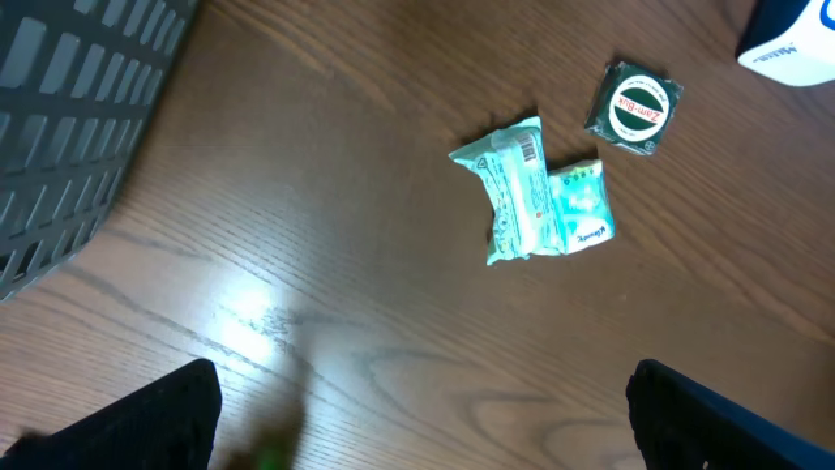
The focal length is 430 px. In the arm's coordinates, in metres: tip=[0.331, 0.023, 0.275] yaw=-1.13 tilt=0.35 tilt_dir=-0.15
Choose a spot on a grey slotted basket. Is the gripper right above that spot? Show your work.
Grey slotted basket: at (88, 50)
Going straight down, the gripper lands at: (355, 220)
Gap right in the image ≈ -0.130 m
Gap up in the image ≈ 0.101 m
Image right, in the arm's axes = (cos(yaw), sin(yaw)) = (cos(-1.13), sin(-1.13)) = (0.427, -0.904)
Image up, in the arm's axes = (-sin(yaw), cos(yaw)) = (0.904, 0.427)
Move = gap right · image right + gap up · image up = -0.130 · (0.427, -0.904) + 0.101 · (0.904, 0.427) = (0.036, 0.161) m
Target = tip + move = (0.331, 0.023) + (0.036, 0.161) = (0.367, 0.184) m
Length of the move = √(0.036² + 0.161²) = 0.165 m
Lined up (within 0.02 m)? 0.165 ≥ 0.02, so no
